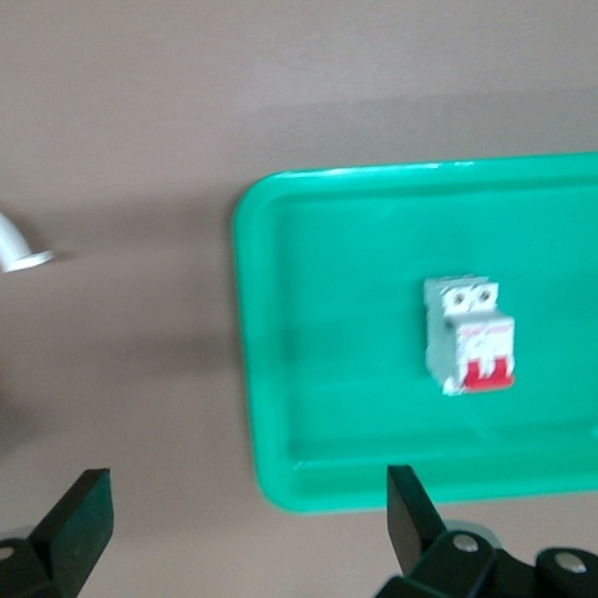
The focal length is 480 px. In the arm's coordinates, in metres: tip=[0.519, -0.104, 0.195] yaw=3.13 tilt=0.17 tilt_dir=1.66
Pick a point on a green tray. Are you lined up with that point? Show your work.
Green tray: at (336, 246)
Where the gripper would land: (257, 315)
Error right in the image ≈ 0.058 m
Error up in the image ≈ 0.042 m
Image right, in the arm's axes = (cos(yaw), sin(yaw)) = (cos(3.13), sin(3.13)) = (-1.000, 0.012)
Image up, in the arm's axes = (-sin(yaw), cos(yaw)) = (-0.012, -1.000)
Move = error right × image right + error up × image up = 0.058 × (-1.000, 0.012) + 0.042 × (-0.012, -1.000) = (-0.059, -0.041) m
New position = tip + move = (0.519, -0.104) + (-0.059, -0.041) = (0.460, -0.145) m
Length of the move = √((-0.059)² + (-0.041)²) = 0.072 m
Lined up (within 0.02 m)? 0.072 ≥ 0.02, so no
